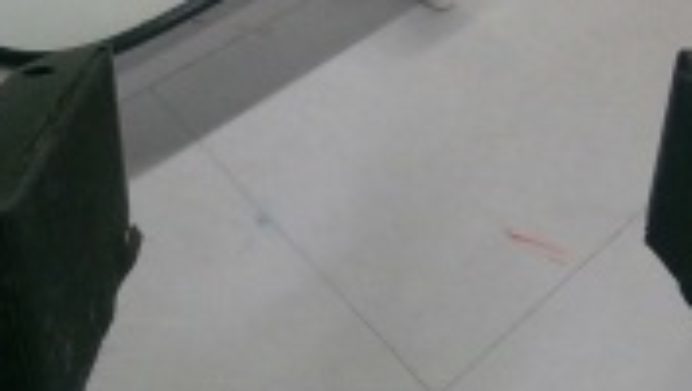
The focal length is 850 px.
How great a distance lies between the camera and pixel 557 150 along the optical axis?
19.6 cm

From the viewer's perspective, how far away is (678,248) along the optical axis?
10.6cm

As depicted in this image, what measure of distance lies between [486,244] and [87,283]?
103 mm

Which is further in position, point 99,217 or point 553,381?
point 553,381

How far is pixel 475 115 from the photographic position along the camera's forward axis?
199mm

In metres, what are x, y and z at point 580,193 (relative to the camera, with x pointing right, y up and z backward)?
(0.052, 0.000, -0.190)

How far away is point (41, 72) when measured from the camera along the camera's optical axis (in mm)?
101

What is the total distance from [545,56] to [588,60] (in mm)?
11

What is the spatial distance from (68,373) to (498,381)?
9.7cm

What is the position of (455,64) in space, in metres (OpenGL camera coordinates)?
(0.026, 0.032, -0.207)

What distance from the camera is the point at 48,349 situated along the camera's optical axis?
0.08 m

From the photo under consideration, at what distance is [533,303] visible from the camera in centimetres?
17.4

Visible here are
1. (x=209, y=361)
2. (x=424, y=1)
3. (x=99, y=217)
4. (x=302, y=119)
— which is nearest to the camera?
(x=99, y=217)

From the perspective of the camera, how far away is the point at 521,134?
0.20 metres

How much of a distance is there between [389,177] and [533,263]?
36 millimetres

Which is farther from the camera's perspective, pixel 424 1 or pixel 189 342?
pixel 424 1

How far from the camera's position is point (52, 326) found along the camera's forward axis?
0.08m

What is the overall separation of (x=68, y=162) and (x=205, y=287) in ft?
0.26

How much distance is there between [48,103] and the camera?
0.09 metres

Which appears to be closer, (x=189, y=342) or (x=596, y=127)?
(x=189, y=342)

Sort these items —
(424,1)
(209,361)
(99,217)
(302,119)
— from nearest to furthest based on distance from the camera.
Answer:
(99,217)
(209,361)
(302,119)
(424,1)

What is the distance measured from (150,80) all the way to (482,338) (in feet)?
0.30

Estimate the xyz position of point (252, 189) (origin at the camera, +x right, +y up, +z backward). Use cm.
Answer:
(-2.0, 0.1, -18.0)
